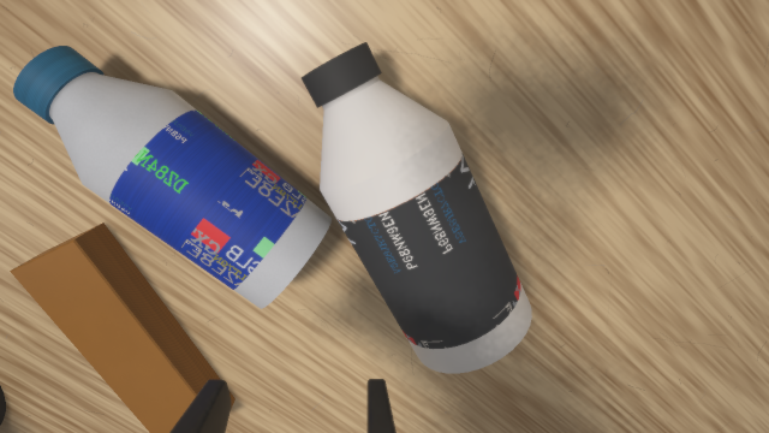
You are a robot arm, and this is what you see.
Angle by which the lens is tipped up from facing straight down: 20 deg
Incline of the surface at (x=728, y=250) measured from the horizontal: 0 deg
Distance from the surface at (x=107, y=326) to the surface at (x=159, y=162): 11.1 centimeters
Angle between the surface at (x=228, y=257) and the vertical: 83 deg
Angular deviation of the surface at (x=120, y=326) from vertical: 90 deg
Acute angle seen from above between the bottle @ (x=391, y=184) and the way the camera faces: 25 deg
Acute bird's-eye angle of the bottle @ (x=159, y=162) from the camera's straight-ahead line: 46 deg
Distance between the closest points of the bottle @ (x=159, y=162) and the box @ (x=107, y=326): 3.5 centimeters
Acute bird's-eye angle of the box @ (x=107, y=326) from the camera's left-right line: 65 deg
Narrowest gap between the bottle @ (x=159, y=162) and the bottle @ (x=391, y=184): 0.5 centimeters
